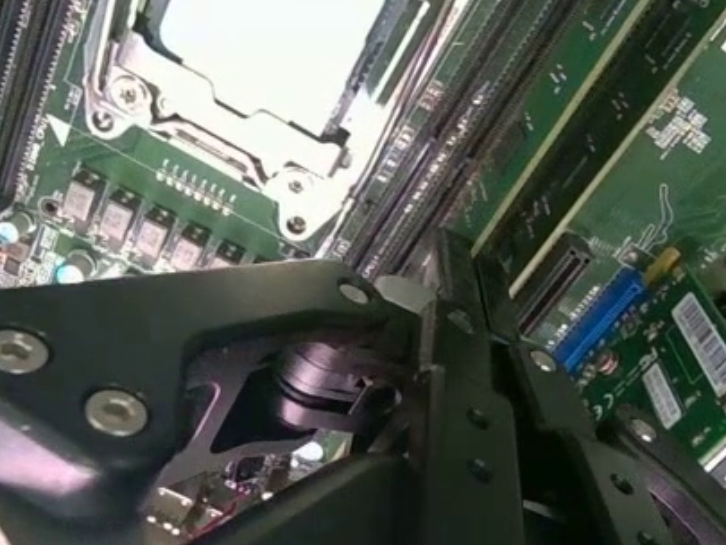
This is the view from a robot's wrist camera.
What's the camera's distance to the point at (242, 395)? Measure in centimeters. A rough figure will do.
11

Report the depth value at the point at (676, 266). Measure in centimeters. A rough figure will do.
18

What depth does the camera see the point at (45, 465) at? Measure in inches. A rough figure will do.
3

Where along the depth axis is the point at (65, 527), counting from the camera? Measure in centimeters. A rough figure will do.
7

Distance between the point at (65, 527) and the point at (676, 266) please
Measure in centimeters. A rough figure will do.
15

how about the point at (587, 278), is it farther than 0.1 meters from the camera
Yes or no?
Yes

